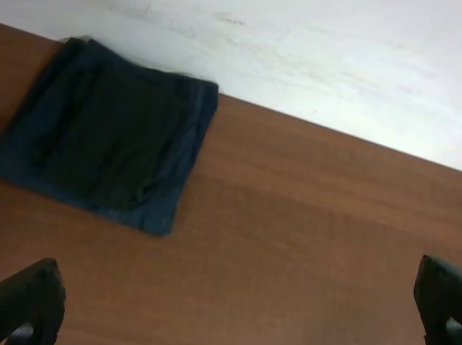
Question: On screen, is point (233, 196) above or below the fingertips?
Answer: Above.

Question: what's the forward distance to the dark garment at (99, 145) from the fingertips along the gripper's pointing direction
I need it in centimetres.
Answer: 36.9 centimetres.

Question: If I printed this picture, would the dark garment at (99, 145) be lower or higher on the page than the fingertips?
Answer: Higher.

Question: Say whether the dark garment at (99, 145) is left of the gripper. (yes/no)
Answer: Yes.

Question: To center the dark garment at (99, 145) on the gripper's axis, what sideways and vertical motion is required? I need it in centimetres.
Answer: Left: 19.5 centimetres / down: 14.0 centimetres.

